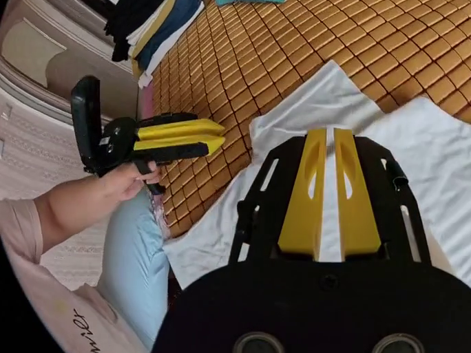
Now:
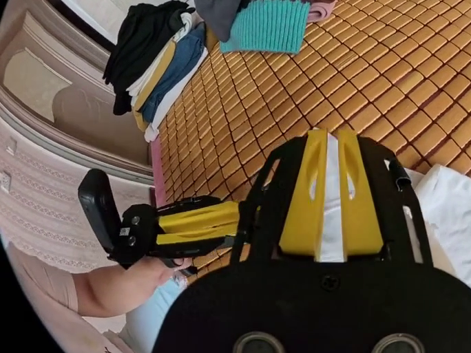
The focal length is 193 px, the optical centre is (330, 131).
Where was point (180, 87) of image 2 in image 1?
[176, 37]
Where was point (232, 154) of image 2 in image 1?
[217, 82]
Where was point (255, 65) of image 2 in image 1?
[245, 14]
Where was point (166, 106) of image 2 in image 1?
[161, 54]
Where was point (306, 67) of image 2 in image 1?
[289, 13]
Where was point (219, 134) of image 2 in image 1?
[208, 69]
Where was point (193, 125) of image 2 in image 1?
[185, 66]
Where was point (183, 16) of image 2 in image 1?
out of view
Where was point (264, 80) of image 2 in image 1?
[252, 24]
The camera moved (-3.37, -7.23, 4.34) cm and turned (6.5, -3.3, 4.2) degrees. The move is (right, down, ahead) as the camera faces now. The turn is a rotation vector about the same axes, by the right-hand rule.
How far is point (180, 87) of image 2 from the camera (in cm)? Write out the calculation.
Same point in image 1: (176, 37)
Lens distortion: too large to triangulate
Estimated depth ≈ 41.7 cm
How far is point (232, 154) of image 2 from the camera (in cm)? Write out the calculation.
Same point in image 1: (217, 82)
Lens distortion: too large to triangulate
Estimated depth ≈ 27.8 cm
